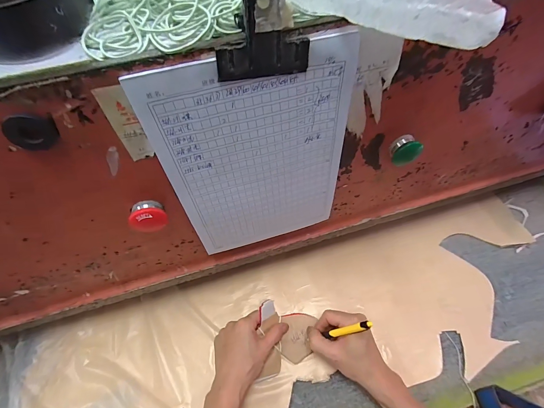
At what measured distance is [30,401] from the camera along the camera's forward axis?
41.6 cm

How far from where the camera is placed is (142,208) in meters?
0.31

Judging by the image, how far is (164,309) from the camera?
0.50 metres

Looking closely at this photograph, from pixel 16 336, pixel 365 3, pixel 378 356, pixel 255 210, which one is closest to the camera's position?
pixel 365 3

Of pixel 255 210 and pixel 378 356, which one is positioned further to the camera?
pixel 378 356

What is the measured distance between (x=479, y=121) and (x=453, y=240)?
27.5cm

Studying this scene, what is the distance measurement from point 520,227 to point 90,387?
81.4 cm

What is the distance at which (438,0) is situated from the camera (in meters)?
0.18

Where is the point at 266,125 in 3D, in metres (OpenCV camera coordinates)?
(-0.005, -0.075, 0.266)

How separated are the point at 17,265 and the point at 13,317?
0.466 ft

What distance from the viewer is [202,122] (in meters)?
0.24

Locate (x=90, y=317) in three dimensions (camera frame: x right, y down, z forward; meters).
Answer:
(-0.327, 0.205, 0.500)

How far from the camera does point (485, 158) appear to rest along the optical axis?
1.465ft

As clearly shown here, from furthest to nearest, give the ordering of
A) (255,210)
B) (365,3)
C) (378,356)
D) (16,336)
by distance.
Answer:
(16,336) > (378,356) > (255,210) > (365,3)

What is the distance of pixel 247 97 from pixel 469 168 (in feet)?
1.34

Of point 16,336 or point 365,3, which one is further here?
point 16,336

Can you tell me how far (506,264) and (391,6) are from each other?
0.56 m

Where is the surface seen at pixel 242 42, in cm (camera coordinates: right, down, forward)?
(-2.2, -12.0, 20.7)

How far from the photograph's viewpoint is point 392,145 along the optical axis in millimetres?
352

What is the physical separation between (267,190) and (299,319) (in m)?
0.27

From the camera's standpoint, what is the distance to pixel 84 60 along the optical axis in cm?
20.8

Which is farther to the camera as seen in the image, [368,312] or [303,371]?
[368,312]

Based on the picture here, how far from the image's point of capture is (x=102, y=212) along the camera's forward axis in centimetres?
30.6
